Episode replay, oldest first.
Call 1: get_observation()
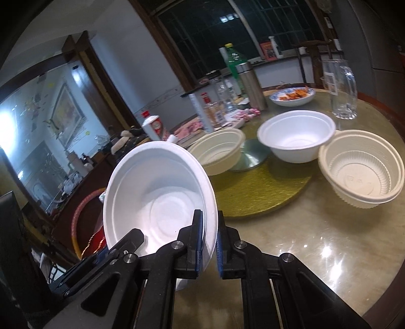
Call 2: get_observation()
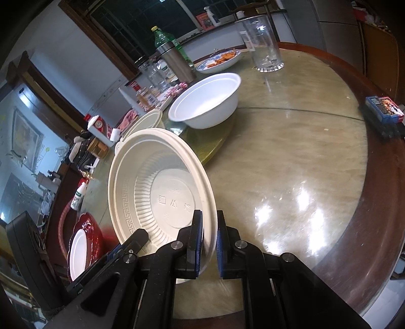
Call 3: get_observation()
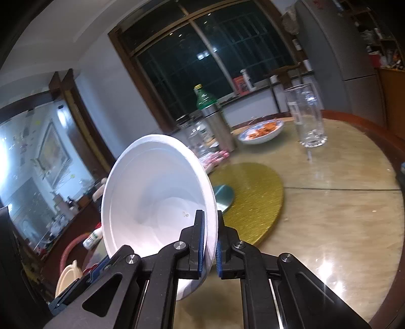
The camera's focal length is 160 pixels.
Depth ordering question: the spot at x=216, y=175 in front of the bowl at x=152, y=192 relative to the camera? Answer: no
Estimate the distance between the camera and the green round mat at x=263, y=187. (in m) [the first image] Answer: 0.26 metres
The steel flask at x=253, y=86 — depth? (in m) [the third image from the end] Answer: 0.48 metres
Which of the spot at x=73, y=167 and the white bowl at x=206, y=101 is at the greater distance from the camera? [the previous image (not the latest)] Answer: the spot at x=73, y=167
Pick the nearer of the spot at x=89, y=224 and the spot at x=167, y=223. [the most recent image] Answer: the spot at x=167, y=223
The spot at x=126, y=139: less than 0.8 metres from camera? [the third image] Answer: no
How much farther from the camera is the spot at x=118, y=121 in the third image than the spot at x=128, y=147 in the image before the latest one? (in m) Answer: 1.57 metres
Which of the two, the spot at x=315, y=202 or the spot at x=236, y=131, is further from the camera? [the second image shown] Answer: the spot at x=236, y=131
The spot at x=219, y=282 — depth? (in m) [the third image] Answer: 0.20 metres
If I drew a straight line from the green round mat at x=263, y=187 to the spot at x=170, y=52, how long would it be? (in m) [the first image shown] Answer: 1.79 metres
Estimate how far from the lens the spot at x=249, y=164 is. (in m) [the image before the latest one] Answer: 0.24 metres
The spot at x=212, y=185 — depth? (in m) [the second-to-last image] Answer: 0.25 metres
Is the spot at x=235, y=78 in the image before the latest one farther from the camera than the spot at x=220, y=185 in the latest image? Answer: no
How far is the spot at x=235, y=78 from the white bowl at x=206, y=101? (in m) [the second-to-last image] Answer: 0.09 metres
